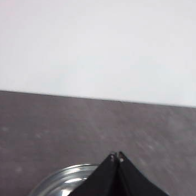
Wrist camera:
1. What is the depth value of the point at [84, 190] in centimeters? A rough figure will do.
~9 centimetres
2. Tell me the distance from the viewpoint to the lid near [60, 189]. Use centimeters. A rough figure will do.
~37 centimetres
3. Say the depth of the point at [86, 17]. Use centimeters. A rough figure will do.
~76 centimetres
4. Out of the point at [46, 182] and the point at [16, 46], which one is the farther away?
the point at [16, 46]
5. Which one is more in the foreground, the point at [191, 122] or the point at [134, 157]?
the point at [134, 157]
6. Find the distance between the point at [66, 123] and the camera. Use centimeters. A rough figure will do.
~72 centimetres
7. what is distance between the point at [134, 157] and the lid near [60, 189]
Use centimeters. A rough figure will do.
~34 centimetres
